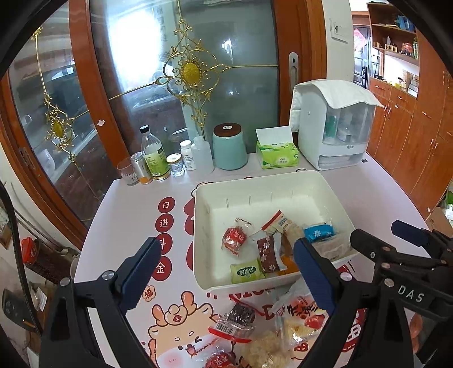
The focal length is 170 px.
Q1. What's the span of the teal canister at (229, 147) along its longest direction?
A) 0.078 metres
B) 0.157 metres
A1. B

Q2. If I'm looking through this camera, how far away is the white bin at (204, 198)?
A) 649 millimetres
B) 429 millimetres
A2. B

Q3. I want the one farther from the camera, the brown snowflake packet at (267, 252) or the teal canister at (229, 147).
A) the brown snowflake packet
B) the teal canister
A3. B

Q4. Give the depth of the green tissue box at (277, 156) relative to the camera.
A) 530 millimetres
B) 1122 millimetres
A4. A

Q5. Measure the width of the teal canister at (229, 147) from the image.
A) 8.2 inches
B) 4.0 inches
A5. B

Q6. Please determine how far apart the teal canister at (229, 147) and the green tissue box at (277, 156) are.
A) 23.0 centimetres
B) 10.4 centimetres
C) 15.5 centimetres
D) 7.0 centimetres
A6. C

